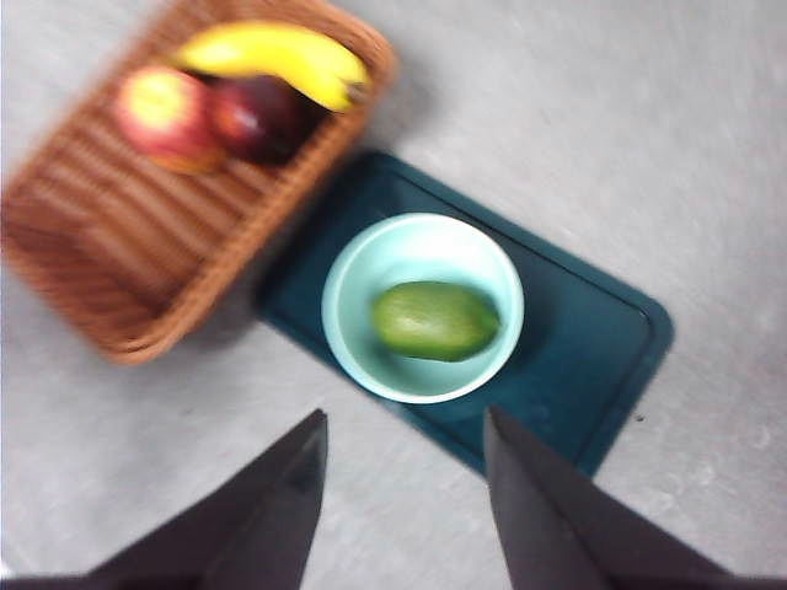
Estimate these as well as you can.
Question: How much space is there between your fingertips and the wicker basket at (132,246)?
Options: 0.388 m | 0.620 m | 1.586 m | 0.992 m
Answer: 0.388 m

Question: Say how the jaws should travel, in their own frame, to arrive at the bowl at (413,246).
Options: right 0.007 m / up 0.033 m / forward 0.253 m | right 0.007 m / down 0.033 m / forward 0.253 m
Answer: right 0.007 m / down 0.033 m / forward 0.253 m

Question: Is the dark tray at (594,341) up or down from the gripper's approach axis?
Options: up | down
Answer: down

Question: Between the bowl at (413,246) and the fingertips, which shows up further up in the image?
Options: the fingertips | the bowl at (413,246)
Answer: the bowl at (413,246)

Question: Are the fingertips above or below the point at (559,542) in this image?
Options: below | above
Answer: above

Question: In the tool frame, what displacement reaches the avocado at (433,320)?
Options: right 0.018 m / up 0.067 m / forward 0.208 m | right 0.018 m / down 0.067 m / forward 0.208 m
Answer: right 0.018 m / down 0.067 m / forward 0.208 m

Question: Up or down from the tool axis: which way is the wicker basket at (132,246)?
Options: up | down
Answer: down

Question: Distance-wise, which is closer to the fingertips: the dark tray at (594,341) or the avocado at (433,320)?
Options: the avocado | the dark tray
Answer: the avocado

